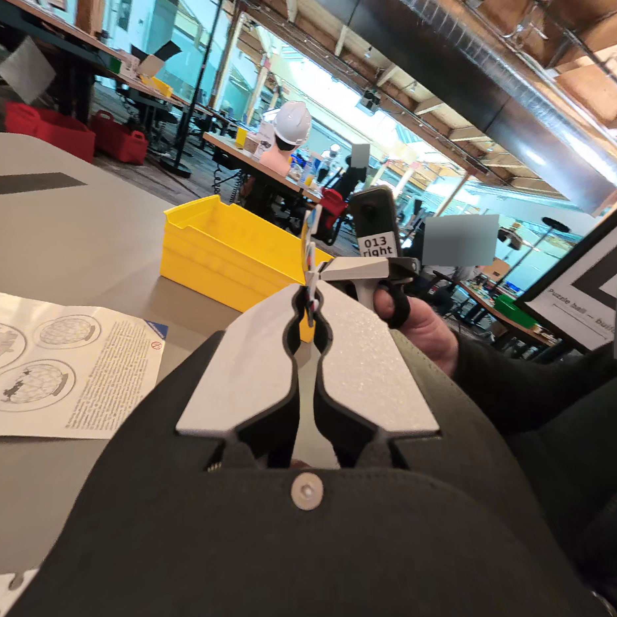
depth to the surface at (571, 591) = 41 mm
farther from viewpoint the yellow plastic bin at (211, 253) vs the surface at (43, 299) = the yellow plastic bin at (211, 253)
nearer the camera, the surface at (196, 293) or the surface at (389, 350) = the surface at (389, 350)
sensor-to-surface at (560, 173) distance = 3979 mm
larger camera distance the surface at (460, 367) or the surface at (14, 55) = the surface at (14, 55)
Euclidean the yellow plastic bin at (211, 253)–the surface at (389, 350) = 354 mm
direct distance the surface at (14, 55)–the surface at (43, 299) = 3665 mm
